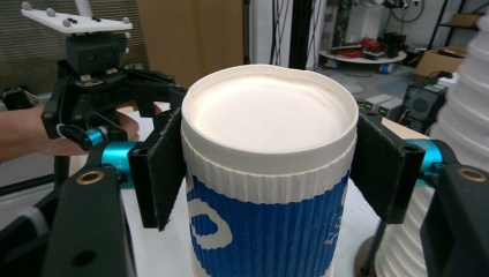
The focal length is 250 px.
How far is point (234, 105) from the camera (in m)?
0.092
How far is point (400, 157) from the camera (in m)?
0.071
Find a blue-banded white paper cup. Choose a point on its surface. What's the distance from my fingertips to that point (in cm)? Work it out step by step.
Where the fingertips would meet: pixel (264, 152), depth ≈ 11.2 cm
Blue-banded white paper cup: pixel (270, 115), depth ≈ 8.7 cm
Forward = object depth - fingertip depth = 8.7 - 11.2 = -2.5 cm
Right of the fingertips ≈ 0.0 cm
Down from the fingertips ≈ -1.4 cm
Straight-line distance = √(forward² + right² + down²) = √((-2.5)² + 0.0² + (-1.4)²) = 2.9 cm
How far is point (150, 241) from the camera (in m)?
0.280
